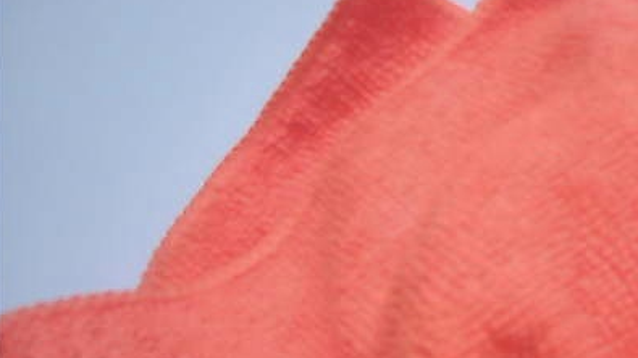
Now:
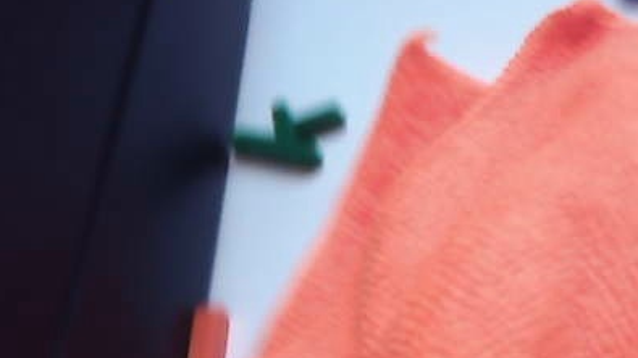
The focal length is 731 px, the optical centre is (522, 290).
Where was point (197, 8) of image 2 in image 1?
out of view
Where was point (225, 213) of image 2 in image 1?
out of view
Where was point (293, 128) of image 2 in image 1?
out of view
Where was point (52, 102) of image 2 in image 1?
out of view
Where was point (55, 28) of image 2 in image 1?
out of view
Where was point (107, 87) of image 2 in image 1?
out of view
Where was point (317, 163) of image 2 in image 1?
out of view
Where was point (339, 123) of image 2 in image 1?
out of view
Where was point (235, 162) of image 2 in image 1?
out of view
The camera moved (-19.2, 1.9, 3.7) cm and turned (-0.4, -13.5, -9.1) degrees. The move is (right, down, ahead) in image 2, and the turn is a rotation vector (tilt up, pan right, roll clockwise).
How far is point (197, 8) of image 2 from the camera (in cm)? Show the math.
In image 1: out of view, so can't triangulate
Depth ~ 21.5 cm
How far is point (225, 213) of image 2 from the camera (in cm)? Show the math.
In image 1: out of view, so can't triangulate
Depth ~ 20.7 cm
